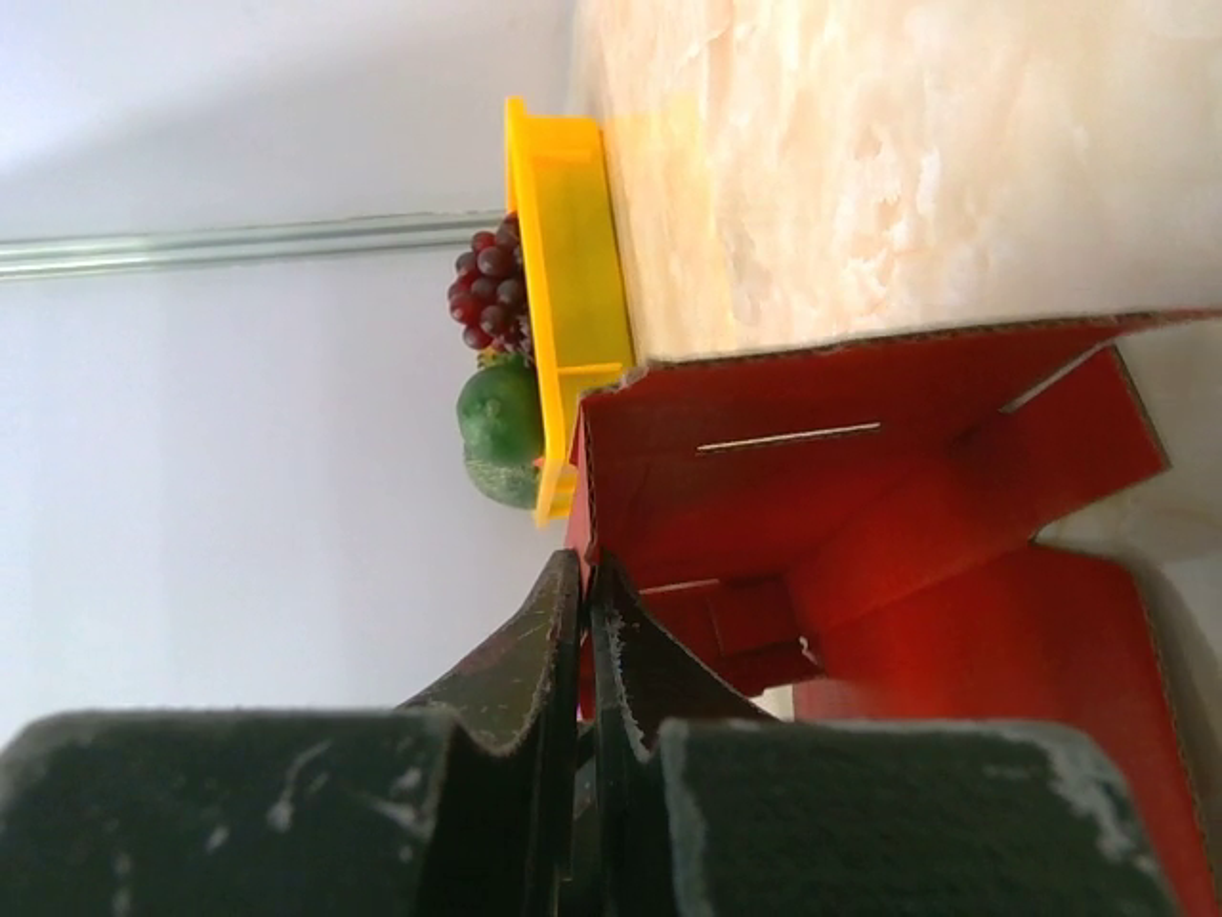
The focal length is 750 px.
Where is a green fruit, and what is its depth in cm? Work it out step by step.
Pixel: (499, 400)
Endpoints: (494, 366), (503, 465)
Apparent size = sqrt((503 - 494)^2 + (465 - 366)^2) = 99 px
True size: about 6.2 cm
Depth = focal length * true size / apparent size = 750 * 6.2 / 99 = 47.0 cm
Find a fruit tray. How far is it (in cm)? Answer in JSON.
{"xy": [558, 191], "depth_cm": 48.4}
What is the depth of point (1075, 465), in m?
0.118
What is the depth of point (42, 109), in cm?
58.8
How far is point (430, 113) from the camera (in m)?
0.664
